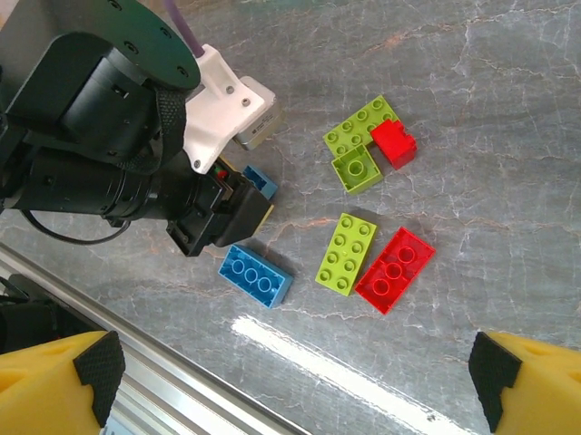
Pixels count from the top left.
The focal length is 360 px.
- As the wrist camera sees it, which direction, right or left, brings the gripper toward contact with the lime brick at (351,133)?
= right
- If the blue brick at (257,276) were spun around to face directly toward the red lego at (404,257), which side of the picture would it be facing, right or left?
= right
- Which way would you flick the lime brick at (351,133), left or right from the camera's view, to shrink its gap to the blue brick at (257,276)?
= left
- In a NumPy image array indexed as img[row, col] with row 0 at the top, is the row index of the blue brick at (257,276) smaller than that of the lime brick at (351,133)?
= no
